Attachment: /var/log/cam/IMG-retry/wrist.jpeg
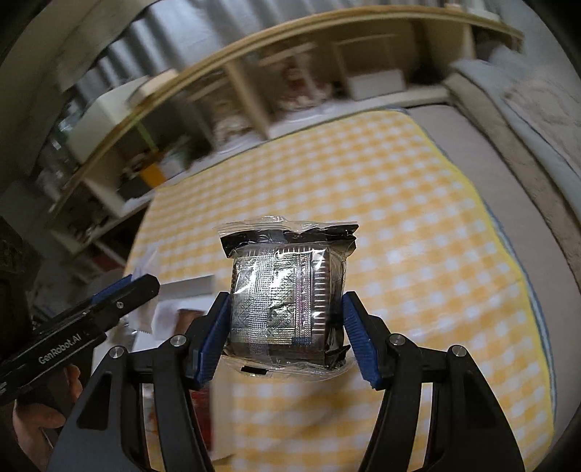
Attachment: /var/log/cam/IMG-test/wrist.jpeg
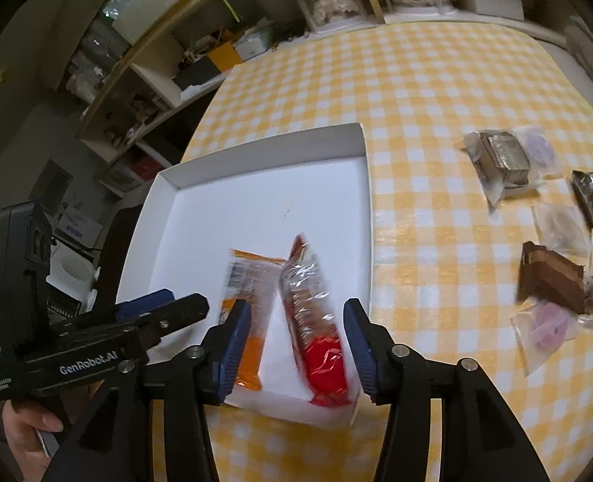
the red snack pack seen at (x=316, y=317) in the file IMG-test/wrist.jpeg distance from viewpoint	17.8 cm
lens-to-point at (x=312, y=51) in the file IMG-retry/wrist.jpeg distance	46.7 cm
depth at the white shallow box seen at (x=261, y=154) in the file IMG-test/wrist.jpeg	28.6 cm
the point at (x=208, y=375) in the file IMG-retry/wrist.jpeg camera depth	6.8 cm
